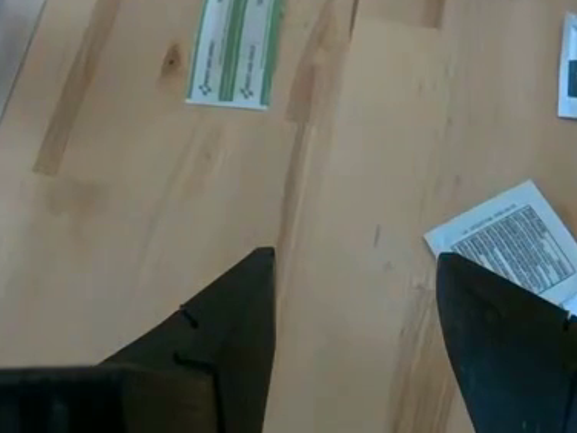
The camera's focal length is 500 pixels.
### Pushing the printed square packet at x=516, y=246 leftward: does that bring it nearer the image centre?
Yes.

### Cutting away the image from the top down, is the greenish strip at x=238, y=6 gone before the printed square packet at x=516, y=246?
Yes.

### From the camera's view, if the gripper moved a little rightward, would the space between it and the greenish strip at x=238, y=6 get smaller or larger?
Larger.

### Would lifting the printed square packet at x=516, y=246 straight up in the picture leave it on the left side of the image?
No.

